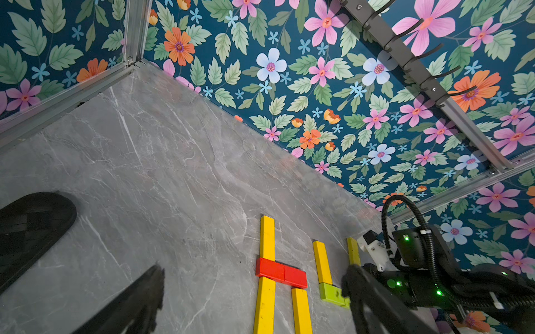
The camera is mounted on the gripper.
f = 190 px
Along the line the hand is pointing, how far ahead of the fingertips does the glossy yellow rectangular block at 264,314 lie (metres)? Roughly is fine. Answer: 0.11 m
how far do the fingers have to go forward to get to the short yellow block at 266,221
[metres] Roughly is fine. Answer: 0.26 m
Compared with the jaws, is the short yellow block at 266,221 on the left or the right? Answer: right
Tool tip moves 0.3 m along its heading. Still short of the red block at 270,269 afterwards? Answer: no
Is the glossy yellow rectangular block at 264,314 left or right of the gripper, and by how much (metres)? Roughly is fine. Answer: 0.01 m to the right
